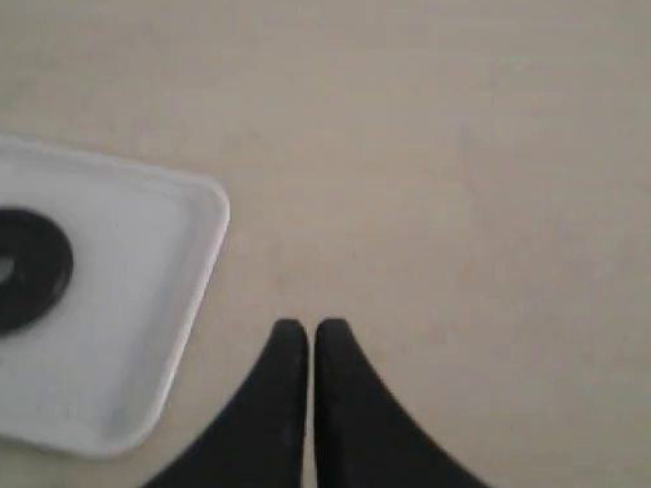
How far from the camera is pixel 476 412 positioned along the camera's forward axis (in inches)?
15.11

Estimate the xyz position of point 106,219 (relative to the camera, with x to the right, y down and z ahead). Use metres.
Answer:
(-0.148, -0.017, 0.430)

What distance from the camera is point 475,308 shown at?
0.415m

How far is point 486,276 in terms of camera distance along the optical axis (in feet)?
1.398

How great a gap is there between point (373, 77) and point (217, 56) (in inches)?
5.08

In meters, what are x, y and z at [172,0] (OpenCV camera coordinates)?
(-0.134, -0.212, 0.541)

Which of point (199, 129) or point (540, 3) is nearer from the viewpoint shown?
point (199, 129)

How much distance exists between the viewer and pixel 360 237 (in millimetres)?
435

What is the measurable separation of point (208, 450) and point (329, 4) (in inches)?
20.78

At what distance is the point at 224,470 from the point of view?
0.071 m

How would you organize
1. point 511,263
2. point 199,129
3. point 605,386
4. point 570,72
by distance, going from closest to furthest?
point 605,386, point 511,263, point 199,129, point 570,72

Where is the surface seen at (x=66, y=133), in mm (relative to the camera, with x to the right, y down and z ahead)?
(-191, -82, 465)

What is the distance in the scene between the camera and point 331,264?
424mm

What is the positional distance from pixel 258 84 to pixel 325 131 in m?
0.071

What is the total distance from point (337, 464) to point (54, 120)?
18.08 inches

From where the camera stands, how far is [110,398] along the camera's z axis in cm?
37.6

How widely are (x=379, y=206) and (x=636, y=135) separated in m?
0.215

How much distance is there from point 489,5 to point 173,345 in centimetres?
40.0

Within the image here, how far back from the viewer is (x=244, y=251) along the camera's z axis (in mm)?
425

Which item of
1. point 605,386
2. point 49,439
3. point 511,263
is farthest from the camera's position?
point 511,263

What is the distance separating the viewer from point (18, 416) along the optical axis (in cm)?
36.7

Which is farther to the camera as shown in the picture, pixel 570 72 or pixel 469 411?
pixel 570 72

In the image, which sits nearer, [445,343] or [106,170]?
[445,343]
